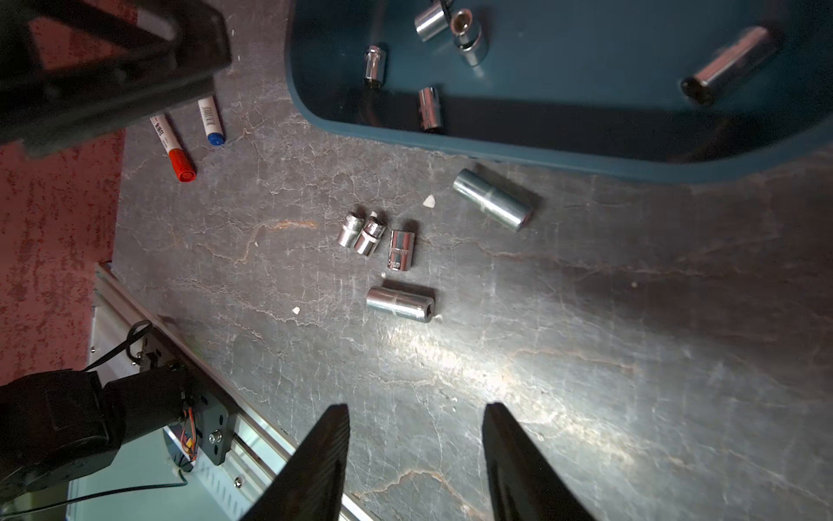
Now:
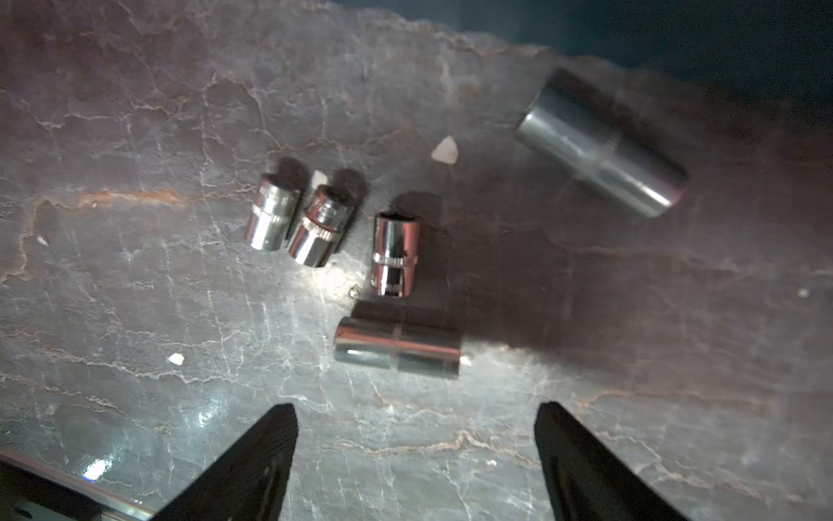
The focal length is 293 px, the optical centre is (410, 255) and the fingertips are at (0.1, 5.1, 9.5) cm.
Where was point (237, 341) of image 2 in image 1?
[325, 301]
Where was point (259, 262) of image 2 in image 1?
[342, 257]
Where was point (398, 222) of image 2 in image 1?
[400, 232]
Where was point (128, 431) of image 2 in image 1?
[264, 354]
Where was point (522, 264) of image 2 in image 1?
[467, 261]
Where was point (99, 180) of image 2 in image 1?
[285, 216]
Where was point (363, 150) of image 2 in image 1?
[393, 201]
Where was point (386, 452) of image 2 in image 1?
[392, 384]
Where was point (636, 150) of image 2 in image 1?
[501, 196]
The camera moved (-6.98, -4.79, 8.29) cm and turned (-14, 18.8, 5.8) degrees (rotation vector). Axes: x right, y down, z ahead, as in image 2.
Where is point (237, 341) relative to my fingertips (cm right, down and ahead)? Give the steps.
Match in image 1: (325, 301)
Lens distortion: small
Without the rotation = (325, 301) rotated by (14, -18.8, -5.8) degrees = (209, 245)
Parallax in y = 245 − 341 = -96 px
Pixels from centre = 245 − 255 = -10 px
Depth = (focal length × move down − pixels from centre × move ahead) ÷ parallax = (293 × (-4.79) − (-10) × 8.29) ÷ (-96) = (-1403.47 − (-82.9)) ÷ (-96) = -1320.57 ÷ (-96) = 13.8 cm
Right of the camera ≈ -8.2 cm
Down from the camera ≈ 3.8 cm
Offset = (right, down, depth) − fingertips = (-8.2, 3.8, 13.8) − (0.1, 5.1, 9.5) = (-8.3, -1.3, 4.3) cm
If I closed now, would that point be between the fingertips? no
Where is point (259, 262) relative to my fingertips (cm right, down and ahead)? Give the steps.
Match in image 1: (342, 257)
Lens distortion: small
Without the rotation = (342, 257) rotated by (14, -18.8, -5.8) degrees = (220, 192)
Parallax in y = 192 − 262 = -70 px
Pixels from centre = 192 − 255 = -63 px
Depth = (focal length × move down − pixels from centre × move ahead) ÷ parallax = (293 × (-4.79) − (-63) × 8.29) ÷ (-70) = (-1403.47 − (-522.27)) ÷ (-70) = -881.2 ÷ (-70) = 12.6 cm
Right of the camera = (x − centre x) × depth ÷ focal length = (259 − 410) × 12.6 ÷ 293 = -6.5 cm
Down from the camera = (y − centre y) × depth ÷ focal length = (262 − 255) × 12.6 ÷ 293 = 0.3 cm
Offset = (right, down, depth) − fingertips = (-6.5, 0.3, 12.6) − (0.1, 5.1, 9.5) = (-6.6, -4.8, 3.1) cm
If I closed now, would that point be between the fingertips? no
